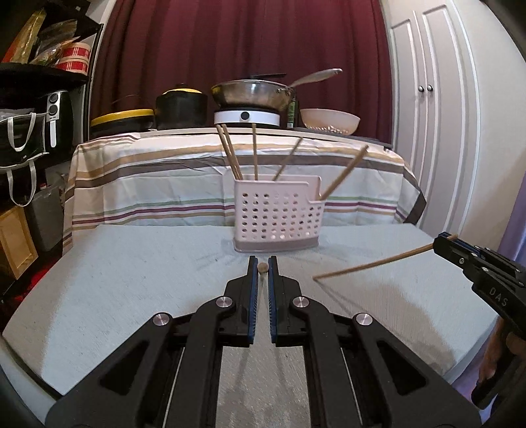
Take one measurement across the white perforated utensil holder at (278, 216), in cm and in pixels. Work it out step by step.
Real span ≈ 18.0 cm
Edge pixels: (235, 213), (323, 213)
Span in the image = 323 - 235 = 88 px
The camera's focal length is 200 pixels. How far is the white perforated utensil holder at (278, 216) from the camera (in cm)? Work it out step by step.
Depth = focal length · real span / span in the image = 200 · 18.0 / 88 = 40.9 cm
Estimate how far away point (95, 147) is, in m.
0.52
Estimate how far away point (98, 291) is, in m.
0.23
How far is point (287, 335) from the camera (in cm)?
6.3
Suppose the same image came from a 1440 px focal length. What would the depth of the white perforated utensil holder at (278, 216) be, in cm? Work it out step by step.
Depth = focal length · real span / span in the image = 1440 · 18.0 / 88 = 294.5 cm
